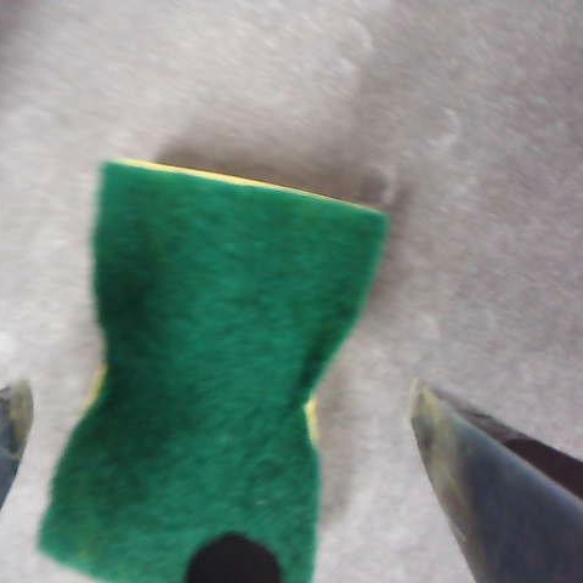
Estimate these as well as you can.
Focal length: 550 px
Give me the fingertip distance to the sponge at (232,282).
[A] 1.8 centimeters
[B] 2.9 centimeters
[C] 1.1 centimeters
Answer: B
